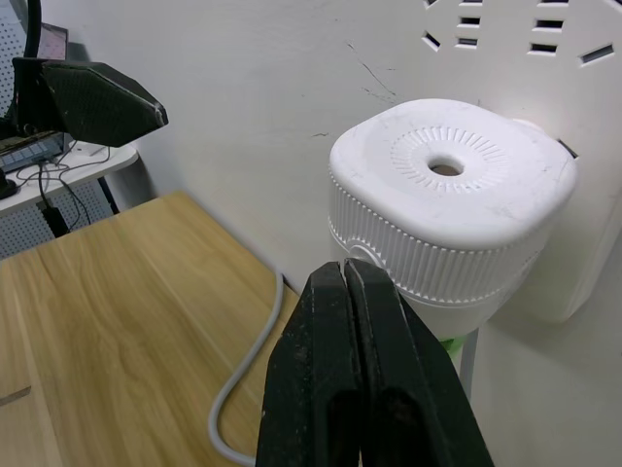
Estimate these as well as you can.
Based on this photo, what's the distance between point x=549, y=218 and the heater at x=447, y=195?
A. 50 mm
B. 25 mm
C. 36 mm
D. 71 mm
=> B. 25 mm
Has the heater at x=447, y=195 got more than 200 mm of space between it and the camera?
A. No
B. Yes
=> A. No
Find how much deeper point x=379, y=72 is than point x=483, y=59 in this image.
A. 18 mm
B. 35 mm
C. 10 mm
D. 67 mm
=> D. 67 mm
Camera distance of point x=77, y=272?
A. 1791 mm
B. 3487 mm
C. 920 mm
D. 473 mm
=> D. 473 mm
